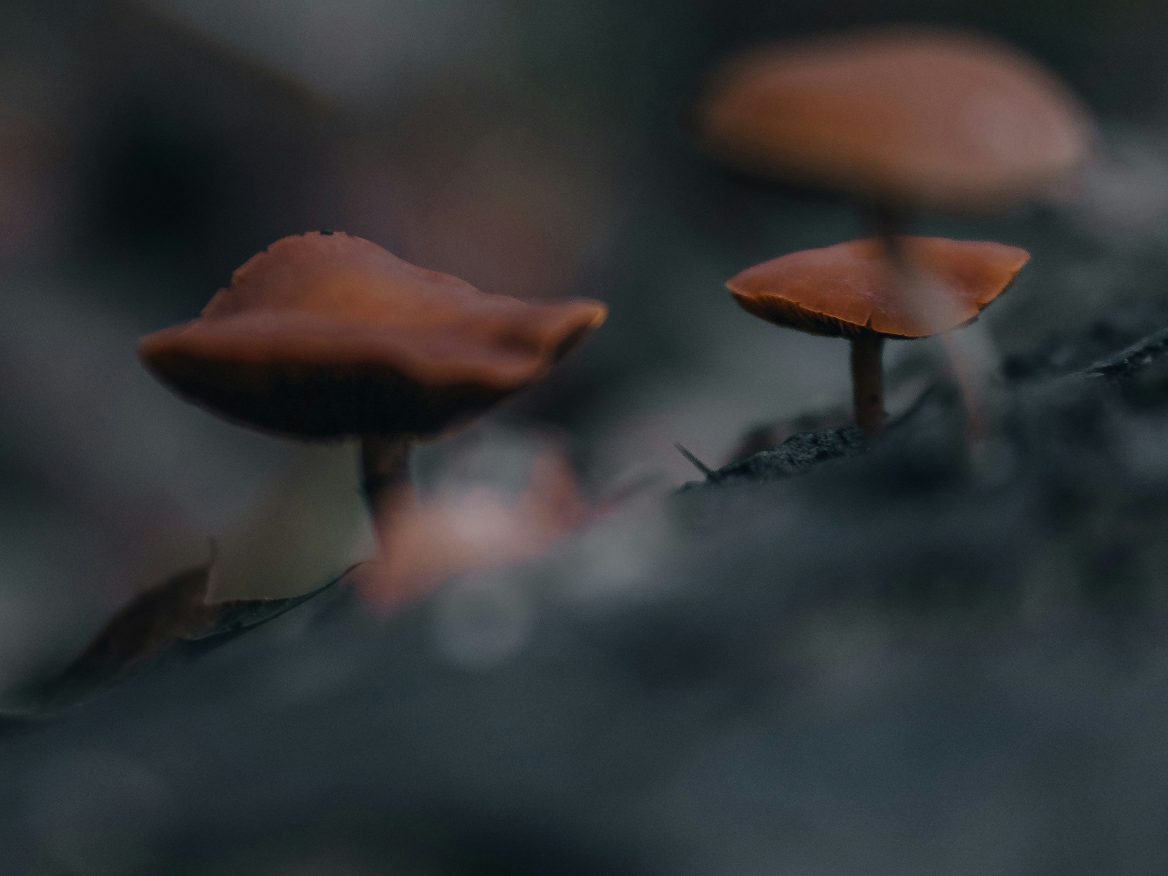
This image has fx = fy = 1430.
### how long is the thing, the small mushroom cap seen at [360, 344]
No need to be exact.
23 millimetres

### the depth at the small mushroom cap seen at [360, 344]? No need to be exact.
68 millimetres

### Let me know the depth of the thin pale stem seen at [950, 337]. No need to be exact.
68 millimetres

